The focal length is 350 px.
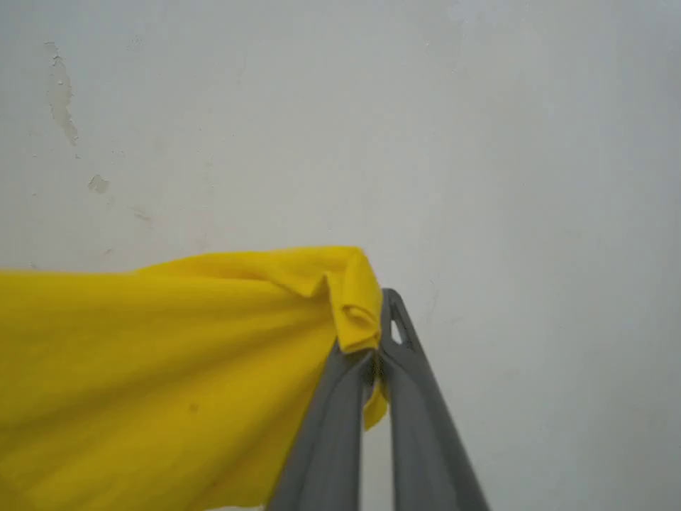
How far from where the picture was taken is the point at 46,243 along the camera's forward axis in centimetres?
36.3

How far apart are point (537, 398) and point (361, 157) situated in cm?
35.2

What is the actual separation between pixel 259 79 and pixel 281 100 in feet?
0.09

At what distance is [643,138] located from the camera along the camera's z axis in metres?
0.37

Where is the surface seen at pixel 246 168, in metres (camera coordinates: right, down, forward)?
(-0.093, -0.087, 0.365)

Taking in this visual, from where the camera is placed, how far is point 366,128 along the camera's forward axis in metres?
0.36

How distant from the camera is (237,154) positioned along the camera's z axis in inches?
14.28

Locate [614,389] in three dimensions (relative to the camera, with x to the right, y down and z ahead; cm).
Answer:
(35.1, 17.4, 40.7)

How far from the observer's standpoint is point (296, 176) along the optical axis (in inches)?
14.43

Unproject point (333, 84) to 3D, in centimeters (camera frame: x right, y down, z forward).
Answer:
(-0.7, -17.3, 35.5)

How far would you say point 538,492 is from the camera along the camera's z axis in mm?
407

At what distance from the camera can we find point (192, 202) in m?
0.37

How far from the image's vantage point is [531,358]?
396 mm

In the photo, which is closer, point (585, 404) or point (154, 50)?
point (154, 50)

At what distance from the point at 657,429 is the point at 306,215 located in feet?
1.74

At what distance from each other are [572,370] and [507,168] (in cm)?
26.1

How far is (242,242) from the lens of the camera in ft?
1.23

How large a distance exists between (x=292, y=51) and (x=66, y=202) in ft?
0.86

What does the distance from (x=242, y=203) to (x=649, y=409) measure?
0.57 meters

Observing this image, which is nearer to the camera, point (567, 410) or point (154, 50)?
point (154, 50)
